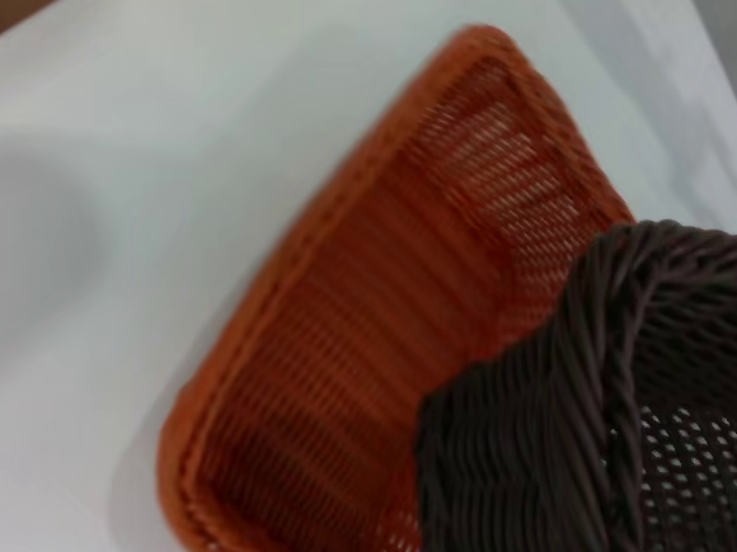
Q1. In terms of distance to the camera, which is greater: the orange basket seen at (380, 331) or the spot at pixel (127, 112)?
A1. The orange basket seen at (380, 331).

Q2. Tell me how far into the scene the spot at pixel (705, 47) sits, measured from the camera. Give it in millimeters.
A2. 671mm.

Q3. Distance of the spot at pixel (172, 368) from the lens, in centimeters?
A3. 37.3cm.

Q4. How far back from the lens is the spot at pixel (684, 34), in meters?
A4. 0.653m.

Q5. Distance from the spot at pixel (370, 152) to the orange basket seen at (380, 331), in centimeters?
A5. 11.8cm.

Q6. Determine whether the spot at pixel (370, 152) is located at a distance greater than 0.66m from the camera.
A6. No.

